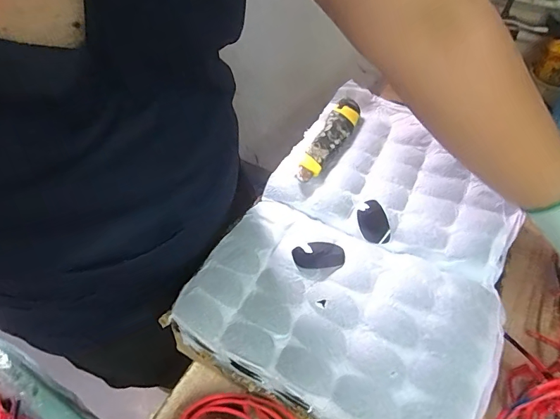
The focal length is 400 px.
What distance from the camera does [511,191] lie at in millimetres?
372

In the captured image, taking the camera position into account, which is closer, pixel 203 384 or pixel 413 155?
pixel 203 384

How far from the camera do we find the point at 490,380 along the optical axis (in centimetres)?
34.2

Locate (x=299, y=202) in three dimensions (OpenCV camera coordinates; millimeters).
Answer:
(24, -9, 492)

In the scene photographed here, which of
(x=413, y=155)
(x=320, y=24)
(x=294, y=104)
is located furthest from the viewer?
(x=294, y=104)

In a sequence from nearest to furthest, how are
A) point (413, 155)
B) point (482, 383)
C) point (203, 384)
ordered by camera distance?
point (482, 383) → point (203, 384) → point (413, 155)

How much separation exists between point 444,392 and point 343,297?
4.70 inches

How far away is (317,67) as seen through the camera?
1.068 m

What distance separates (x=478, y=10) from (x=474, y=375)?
0.301 metres

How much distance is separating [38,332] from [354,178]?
0.420 metres

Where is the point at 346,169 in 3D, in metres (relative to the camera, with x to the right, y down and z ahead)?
(0.085, -0.051, 0.507)

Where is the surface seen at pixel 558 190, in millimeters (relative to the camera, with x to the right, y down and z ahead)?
(242, -16, 342)

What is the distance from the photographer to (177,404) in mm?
450

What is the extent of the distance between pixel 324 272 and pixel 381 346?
95mm

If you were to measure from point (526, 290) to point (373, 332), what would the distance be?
276 millimetres

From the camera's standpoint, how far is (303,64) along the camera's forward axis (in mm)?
1091

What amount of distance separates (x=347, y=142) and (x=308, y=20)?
25.49 inches

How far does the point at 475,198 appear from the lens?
0.462 meters

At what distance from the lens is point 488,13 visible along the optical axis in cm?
30.5

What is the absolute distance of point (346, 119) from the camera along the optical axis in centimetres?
53.7

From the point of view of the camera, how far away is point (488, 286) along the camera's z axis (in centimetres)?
41.2

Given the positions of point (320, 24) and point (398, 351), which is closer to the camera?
point (398, 351)
